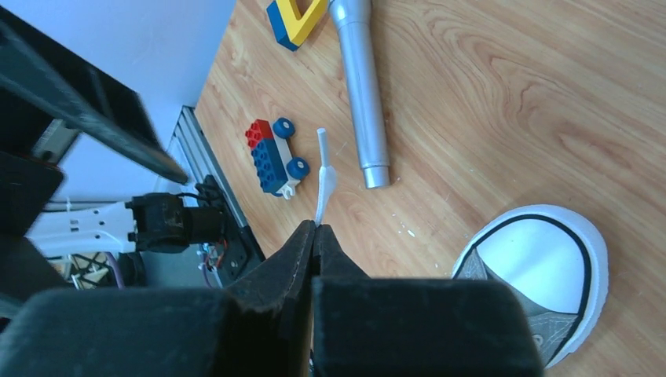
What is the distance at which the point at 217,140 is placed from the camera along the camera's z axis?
0.628m

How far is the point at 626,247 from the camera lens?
8.55 inches

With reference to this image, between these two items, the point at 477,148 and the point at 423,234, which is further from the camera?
the point at 423,234

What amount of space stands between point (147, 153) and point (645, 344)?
0.992 feet

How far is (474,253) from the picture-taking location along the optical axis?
0.252 m

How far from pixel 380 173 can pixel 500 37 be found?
15.4cm

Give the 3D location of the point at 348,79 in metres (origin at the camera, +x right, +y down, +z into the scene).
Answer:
(0.020, -0.112, 0.352)

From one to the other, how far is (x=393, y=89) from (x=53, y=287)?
31.3 centimetres

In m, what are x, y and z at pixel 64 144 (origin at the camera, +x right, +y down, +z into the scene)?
(-0.140, -0.022, 0.177)

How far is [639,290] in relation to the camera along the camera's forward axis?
0.695ft

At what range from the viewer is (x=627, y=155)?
218 mm

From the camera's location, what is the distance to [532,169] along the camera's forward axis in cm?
25.7

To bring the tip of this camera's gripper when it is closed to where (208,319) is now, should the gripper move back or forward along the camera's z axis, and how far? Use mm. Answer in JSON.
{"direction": "back", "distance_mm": 115}

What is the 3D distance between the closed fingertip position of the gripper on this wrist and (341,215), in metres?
0.249

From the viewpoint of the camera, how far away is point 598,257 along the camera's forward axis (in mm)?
198

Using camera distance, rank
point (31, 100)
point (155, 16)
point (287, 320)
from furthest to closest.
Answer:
point (155, 16) > point (31, 100) > point (287, 320)

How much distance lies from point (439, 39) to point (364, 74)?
77mm

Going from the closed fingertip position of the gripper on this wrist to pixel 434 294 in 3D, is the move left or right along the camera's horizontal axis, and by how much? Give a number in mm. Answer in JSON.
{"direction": "right", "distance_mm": 16}

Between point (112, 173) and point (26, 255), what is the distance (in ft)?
2.308

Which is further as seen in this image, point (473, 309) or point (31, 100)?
point (31, 100)

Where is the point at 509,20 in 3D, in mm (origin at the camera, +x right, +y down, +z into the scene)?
(147, -135, 272)

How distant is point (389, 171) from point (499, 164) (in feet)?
0.353

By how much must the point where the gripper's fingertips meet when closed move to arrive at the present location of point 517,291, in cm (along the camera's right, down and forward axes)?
(12.9, 5.1, 6.9)

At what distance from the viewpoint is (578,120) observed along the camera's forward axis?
237 millimetres

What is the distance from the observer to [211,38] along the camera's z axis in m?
0.666

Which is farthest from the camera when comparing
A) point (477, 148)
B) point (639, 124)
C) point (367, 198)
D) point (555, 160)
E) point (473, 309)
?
point (367, 198)

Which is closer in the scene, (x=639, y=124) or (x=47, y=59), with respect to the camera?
(x=47, y=59)
